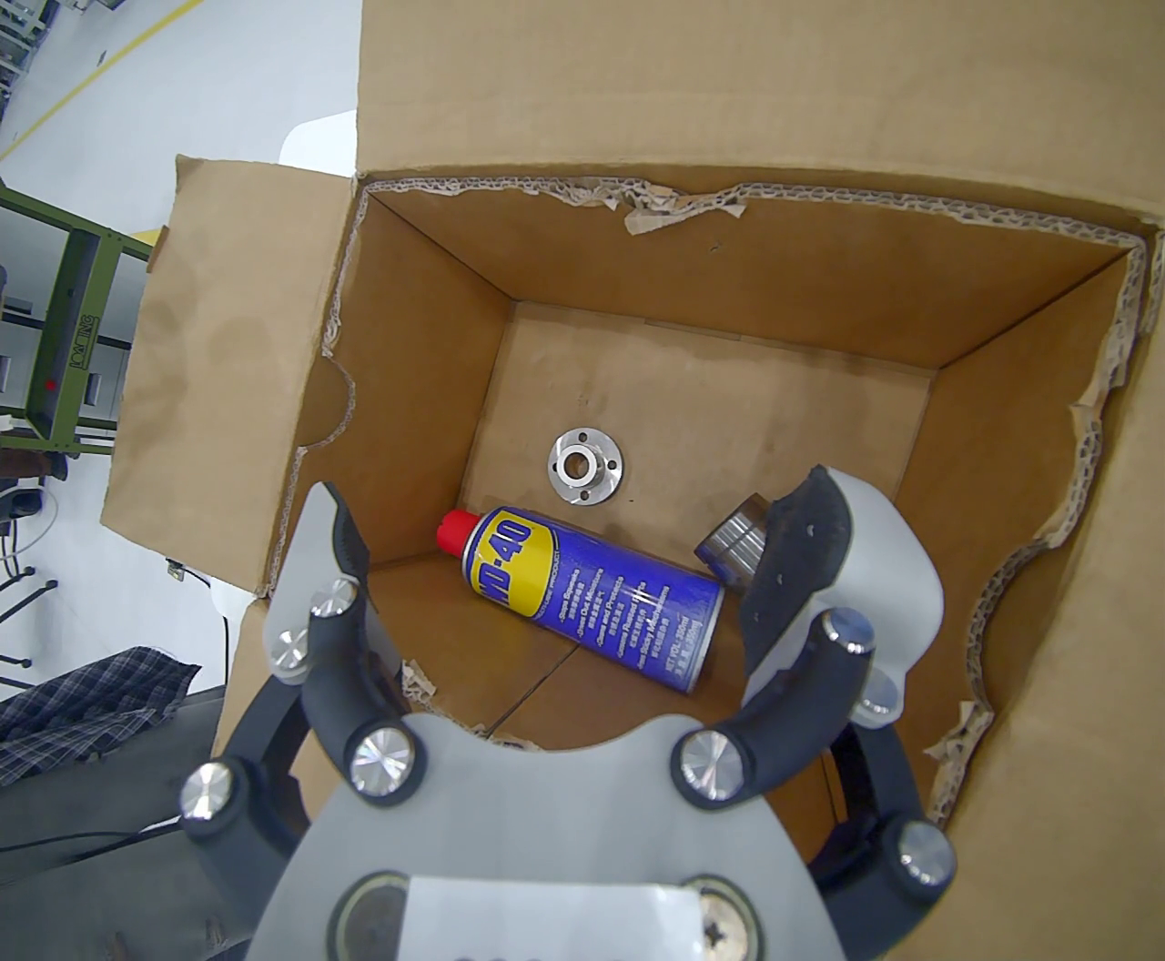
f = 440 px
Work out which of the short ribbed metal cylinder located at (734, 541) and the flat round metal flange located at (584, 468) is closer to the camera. the short ribbed metal cylinder
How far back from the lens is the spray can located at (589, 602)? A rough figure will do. 25 centimetres
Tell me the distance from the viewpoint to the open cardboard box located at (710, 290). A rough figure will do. 22 centimetres
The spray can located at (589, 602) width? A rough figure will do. 6 centimetres
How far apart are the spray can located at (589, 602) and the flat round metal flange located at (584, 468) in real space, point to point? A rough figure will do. 11 centimetres
